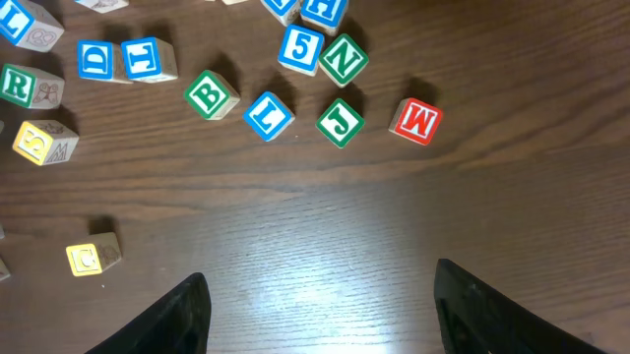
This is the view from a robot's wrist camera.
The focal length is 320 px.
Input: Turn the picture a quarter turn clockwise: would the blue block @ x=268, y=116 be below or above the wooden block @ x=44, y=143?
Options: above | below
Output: below
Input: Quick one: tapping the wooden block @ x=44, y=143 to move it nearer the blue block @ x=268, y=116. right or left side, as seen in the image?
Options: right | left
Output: left
